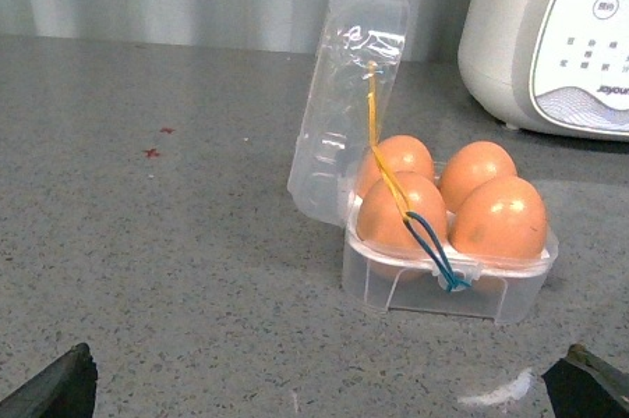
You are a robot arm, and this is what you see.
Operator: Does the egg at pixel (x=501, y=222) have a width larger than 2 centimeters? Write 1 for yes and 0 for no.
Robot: 1
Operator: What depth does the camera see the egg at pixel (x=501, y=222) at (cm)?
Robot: 24.6 centimeters.
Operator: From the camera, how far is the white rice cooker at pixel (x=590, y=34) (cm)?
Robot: 41.1 centimeters.
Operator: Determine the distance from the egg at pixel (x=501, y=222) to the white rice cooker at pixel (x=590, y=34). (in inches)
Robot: 10.2 inches.
